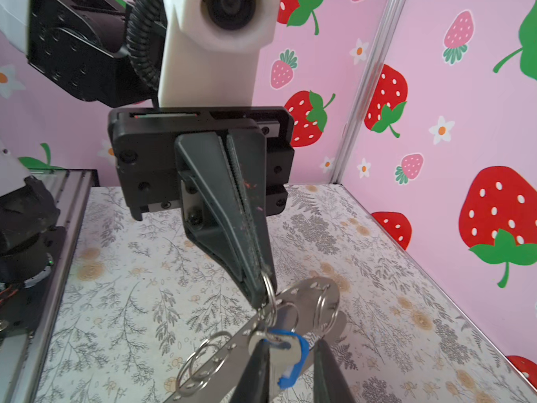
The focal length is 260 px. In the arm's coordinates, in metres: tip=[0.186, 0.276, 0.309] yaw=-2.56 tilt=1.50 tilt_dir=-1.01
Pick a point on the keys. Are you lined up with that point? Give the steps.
Keys: pixel (288, 347)
Spot straight below the gripper: below the picture
Gap right in the picture ≈ 0.005 m
Gap up in the picture ≈ 0.016 m
Picture right, in the arm's axes = (cos(yaw), sin(yaw)) = (cos(-2.56), sin(-2.56)) = (-0.836, -0.549)
Picture up, in the arm's axes = (-sin(yaw), cos(yaw)) = (0.549, -0.836)
Move = gap right × picture right + gap up × picture up = 0.005 × (-0.836, -0.549) + 0.016 × (0.549, -0.836) = (0.005, -0.016) m
Goal = tip + move = (0.186, 0.276) + (0.005, -0.016) = (0.191, 0.260) m
Length of the move = √(0.005² + (-0.016)²) = 0.017 m
Lined up (within 0.02 m)? 0.017 < 0.02, so yes
